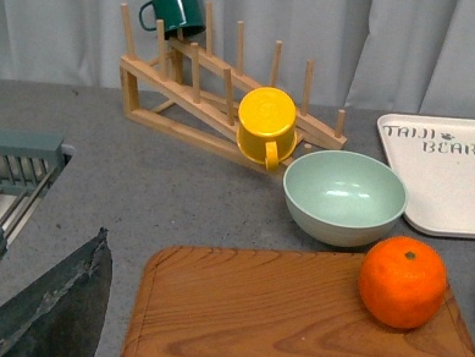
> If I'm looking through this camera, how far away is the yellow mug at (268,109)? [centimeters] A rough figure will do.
57 centimeters
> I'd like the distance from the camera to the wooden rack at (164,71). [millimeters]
692 millimeters
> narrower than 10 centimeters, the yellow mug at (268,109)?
yes
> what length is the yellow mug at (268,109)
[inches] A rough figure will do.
4 inches
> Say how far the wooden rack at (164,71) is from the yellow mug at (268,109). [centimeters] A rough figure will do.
20 centimeters
